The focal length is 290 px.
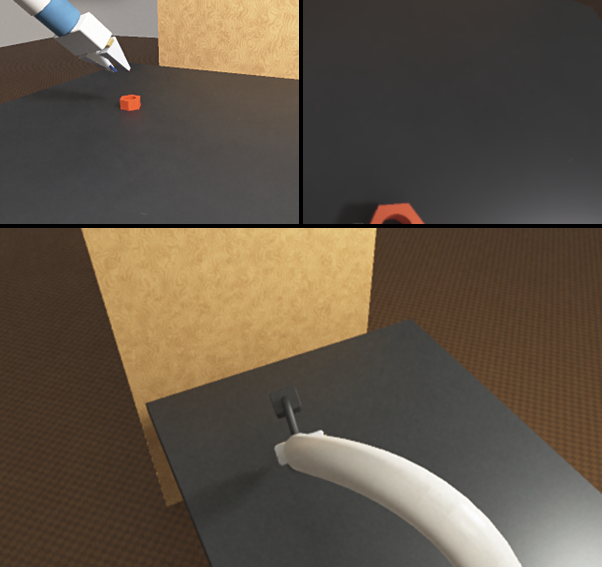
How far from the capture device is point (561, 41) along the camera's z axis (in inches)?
14.89

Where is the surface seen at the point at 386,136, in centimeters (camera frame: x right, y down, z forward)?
(-4.8, 1.7, 20.8)

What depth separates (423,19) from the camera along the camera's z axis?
0.954 feet

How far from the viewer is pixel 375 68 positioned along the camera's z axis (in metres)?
0.24

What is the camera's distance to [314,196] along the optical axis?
0.545ft

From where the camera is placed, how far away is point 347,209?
17.0 centimetres

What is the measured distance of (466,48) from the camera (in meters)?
0.29

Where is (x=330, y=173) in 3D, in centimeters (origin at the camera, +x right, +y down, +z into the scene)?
(-8.0, 4.0, 17.8)

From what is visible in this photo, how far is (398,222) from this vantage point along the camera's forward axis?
17.9 centimetres

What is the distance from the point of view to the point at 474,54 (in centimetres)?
29.0

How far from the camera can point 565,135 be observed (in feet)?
0.93
